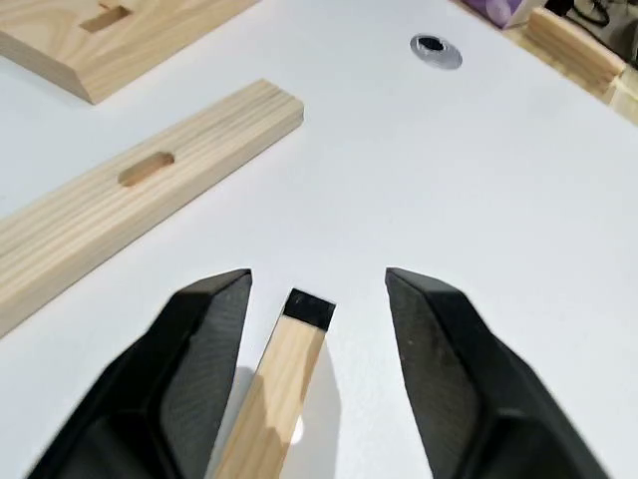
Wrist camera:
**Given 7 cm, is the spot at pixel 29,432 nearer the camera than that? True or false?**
false

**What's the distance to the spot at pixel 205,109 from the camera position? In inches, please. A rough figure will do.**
Depth: 8 in.

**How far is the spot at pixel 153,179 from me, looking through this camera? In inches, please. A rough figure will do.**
I'd say 6 in.

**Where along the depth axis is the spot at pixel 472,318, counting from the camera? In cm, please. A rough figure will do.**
Estimated at 7 cm.

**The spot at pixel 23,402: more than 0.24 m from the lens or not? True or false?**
false

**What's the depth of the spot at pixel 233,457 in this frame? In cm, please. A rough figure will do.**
12 cm, roughly.

